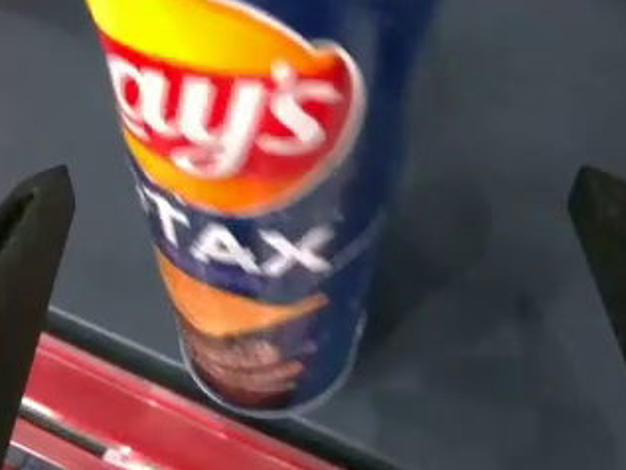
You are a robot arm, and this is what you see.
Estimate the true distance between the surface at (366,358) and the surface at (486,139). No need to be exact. Roughly 12 centimeters in a straight line.
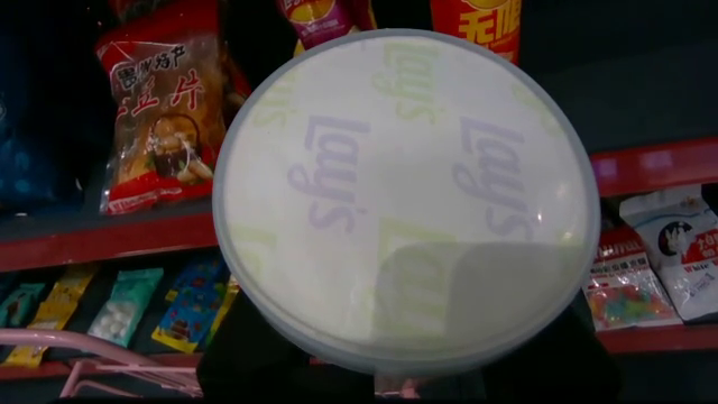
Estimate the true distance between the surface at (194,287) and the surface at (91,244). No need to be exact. Roughly 41 centimeters in a straight line.
